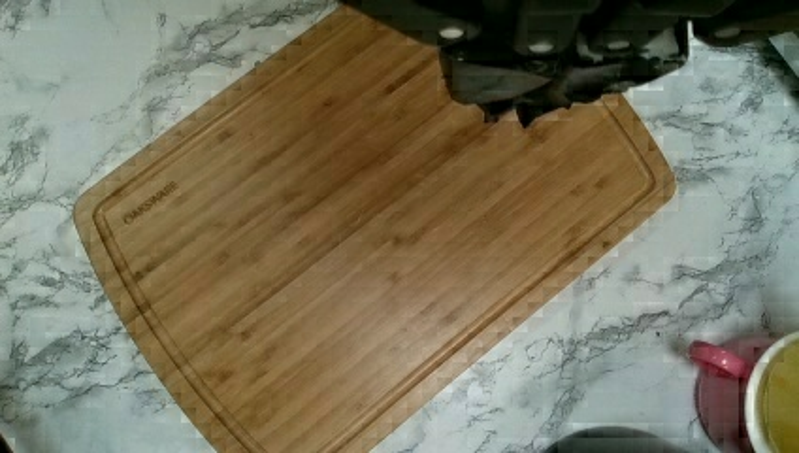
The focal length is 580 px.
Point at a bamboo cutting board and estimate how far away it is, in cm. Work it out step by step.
Location: (358, 246)
Edge pixels: (260, 62), (479, 355)
Apparent span = √((479 − 260)² + (355 − 62)²) = 366 px
Actual span ≈ 29.3 cm
Depth = focal length × actual span / apparent span = 580 × 29.3 / 366 = 46.4 cm
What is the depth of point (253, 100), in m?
0.48
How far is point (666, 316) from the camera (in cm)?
45.4
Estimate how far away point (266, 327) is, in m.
0.44
